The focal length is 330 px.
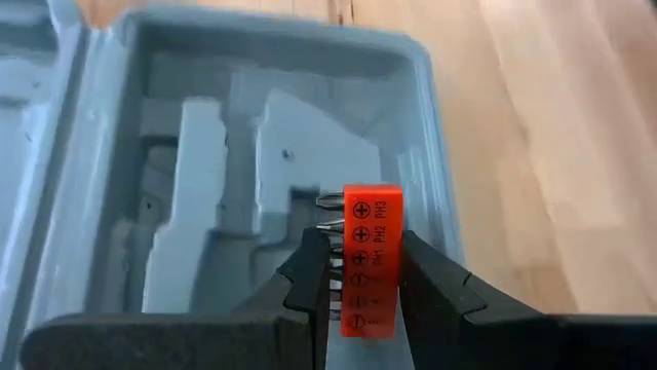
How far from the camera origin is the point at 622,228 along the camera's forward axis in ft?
0.548

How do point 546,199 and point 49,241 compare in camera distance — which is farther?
point 546,199

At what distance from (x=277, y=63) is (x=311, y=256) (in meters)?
0.092

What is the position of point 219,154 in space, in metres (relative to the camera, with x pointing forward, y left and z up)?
(0.115, 0.039, 0.012)

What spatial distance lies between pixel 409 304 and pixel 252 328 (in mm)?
61

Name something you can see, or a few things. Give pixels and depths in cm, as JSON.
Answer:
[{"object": "orange bit holder", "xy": [369, 260], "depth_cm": 9.6}]

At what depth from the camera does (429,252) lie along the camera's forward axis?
0.288 ft

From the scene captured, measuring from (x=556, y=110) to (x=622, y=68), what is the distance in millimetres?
69

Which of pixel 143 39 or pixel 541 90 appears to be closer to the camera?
pixel 143 39

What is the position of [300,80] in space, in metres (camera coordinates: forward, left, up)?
(0.144, 0.013, 0.047)

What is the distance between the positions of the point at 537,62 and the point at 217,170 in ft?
0.617

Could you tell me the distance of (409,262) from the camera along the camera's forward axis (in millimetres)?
86

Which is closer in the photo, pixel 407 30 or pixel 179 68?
pixel 179 68

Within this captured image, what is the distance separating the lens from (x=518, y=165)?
0.540ft

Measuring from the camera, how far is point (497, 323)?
0.051m

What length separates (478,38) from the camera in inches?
7.31

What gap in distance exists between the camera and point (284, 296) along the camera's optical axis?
6.5 cm

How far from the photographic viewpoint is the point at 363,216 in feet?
0.312
